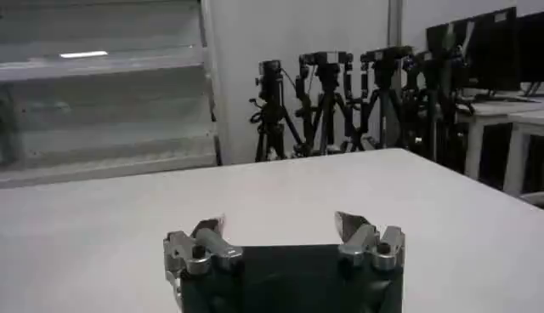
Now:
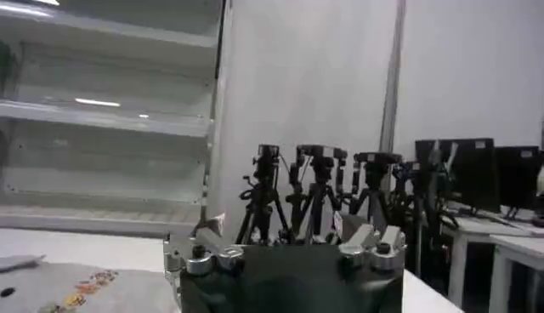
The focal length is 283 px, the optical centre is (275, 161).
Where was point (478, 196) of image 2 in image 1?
[497, 77]
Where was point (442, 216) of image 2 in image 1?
[457, 104]
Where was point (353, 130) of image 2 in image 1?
[356, 29]
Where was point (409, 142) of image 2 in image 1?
[419, 30]
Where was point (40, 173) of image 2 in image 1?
[53, 133]
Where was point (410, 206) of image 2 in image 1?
[424, 99]
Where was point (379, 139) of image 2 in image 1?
[386, 33]
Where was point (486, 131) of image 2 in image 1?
[508, 0]
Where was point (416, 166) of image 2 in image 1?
[428, 56]
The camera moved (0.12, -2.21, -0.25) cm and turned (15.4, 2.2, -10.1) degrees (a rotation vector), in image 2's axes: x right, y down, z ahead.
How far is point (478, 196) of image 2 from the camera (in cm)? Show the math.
Same point in image 1: (497, 77)
Lens distortion: small
Corrected for the turn = (497, 77) rotated by (-15.4, -2.2, 10.1) degrees = (479, 193)
Shift in y = 193 - 196 = -3 px, too small to triangulate
Depth by eye ~ 137.3 cm
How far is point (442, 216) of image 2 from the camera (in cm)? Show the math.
Same point in image 1: (457, 104)
Lens distortion: small
Corrected for the turn = (457, 104) rotated by (-15.4, -2.2, 10.1) degrees = (442, 212)
Shift in y = 212 - 216 = -4 px, too small to triangulate
Depth by eye ~ 125.6 cm
